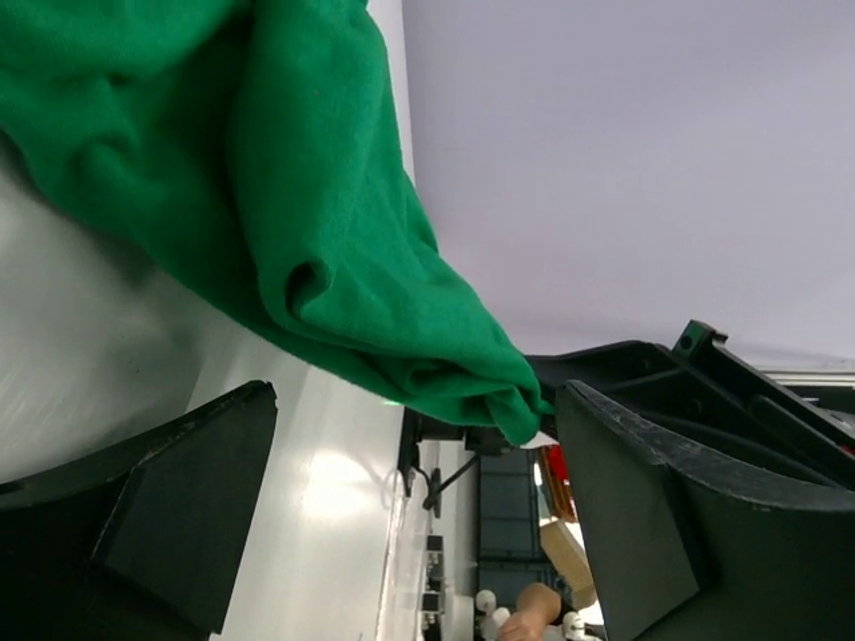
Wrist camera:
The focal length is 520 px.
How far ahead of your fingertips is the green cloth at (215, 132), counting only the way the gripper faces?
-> 0.6 inches
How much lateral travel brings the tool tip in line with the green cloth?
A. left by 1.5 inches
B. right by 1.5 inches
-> A
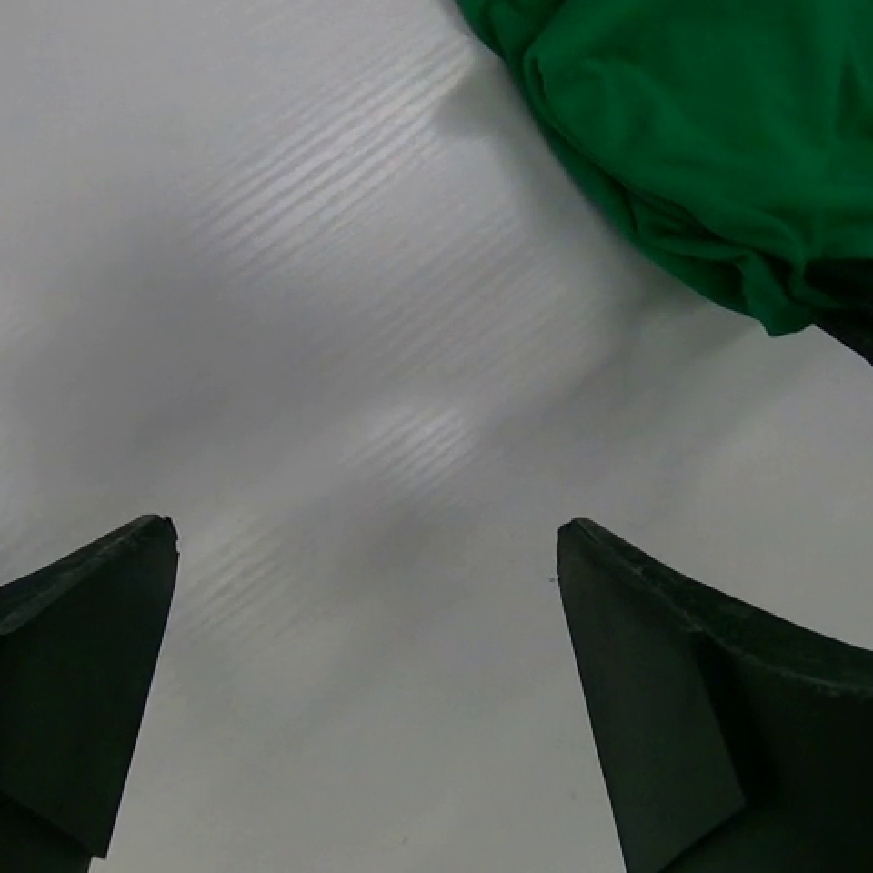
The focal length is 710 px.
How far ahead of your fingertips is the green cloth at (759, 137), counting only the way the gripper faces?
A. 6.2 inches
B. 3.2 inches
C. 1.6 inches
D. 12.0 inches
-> A
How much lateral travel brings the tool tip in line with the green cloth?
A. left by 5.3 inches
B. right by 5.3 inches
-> B
